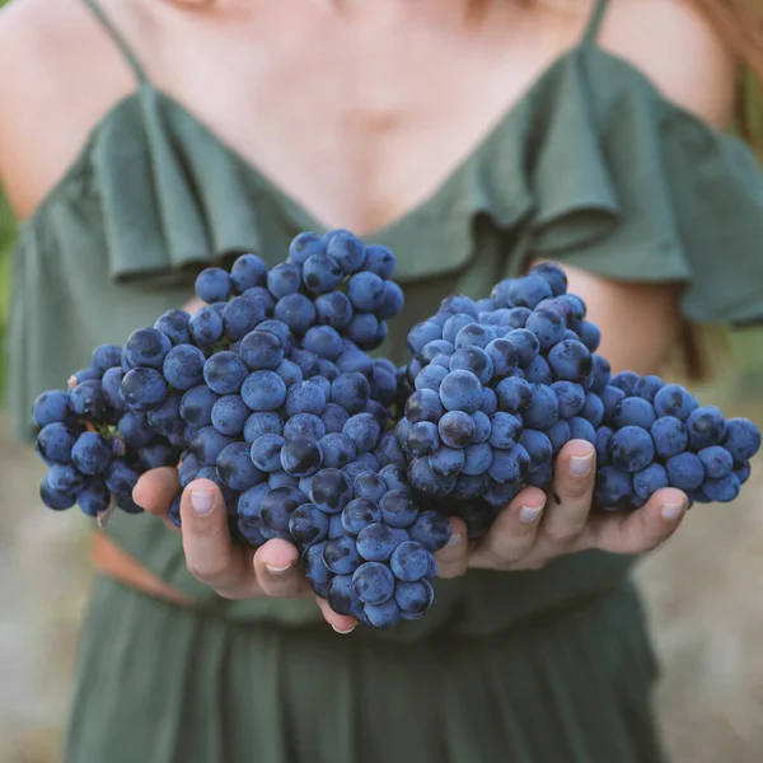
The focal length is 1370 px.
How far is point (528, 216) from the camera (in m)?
0.879
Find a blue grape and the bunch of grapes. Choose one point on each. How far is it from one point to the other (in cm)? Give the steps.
Blue grape: at (238, 467), depth ~ 59.5 cm
Bunch of grapes: at (549, 403), depth ~ 59.8 cm
Offset in the image plane ~ 13.8 cm
Depth offset = 59.8 - 59.5 = 0.3 cm
Total distance = sqrt(offset in the image plane**2 + depth offset**2) = sqrt(13.8**2 + 0.3**2) = 13.8 cm
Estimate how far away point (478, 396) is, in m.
0.572
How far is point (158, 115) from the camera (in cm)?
86.0
